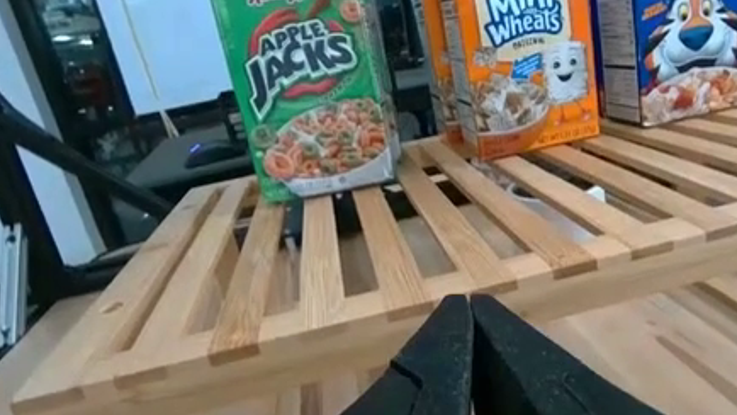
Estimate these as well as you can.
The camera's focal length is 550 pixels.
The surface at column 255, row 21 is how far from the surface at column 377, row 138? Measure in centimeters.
8.6 cm
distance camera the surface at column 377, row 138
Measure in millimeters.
301 mm
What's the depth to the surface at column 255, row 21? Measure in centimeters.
28.7 cm
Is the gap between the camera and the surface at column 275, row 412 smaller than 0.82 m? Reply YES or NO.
YES
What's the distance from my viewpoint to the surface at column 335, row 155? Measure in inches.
12.0 in
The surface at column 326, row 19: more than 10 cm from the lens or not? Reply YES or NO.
YES
